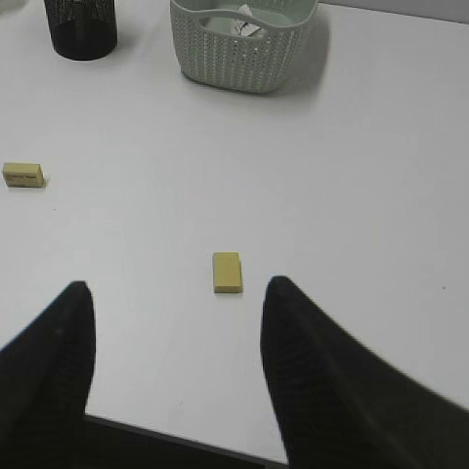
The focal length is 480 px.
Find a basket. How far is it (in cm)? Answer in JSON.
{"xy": [217, 58], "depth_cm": 49.5}
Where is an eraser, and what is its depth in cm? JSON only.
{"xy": [228, 273], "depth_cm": 37.4}
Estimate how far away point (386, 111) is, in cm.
51.3
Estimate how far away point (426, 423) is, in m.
0.064
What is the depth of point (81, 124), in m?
0.490
